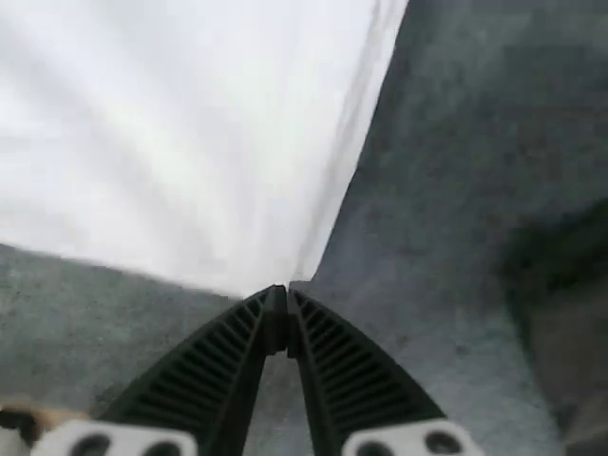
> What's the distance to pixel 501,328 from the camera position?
194 millimeters.
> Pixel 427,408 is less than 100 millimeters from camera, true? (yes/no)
yes
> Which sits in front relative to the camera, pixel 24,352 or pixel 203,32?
pixel 203,32
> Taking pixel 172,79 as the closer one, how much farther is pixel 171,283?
Around 32 millimeters deeper.
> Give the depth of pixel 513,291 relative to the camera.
Close to 163 millimeters.
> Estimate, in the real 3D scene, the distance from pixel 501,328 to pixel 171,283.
Roughly 147 millimeters in a straight line.
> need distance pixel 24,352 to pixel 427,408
Looks like 191 millimeters.
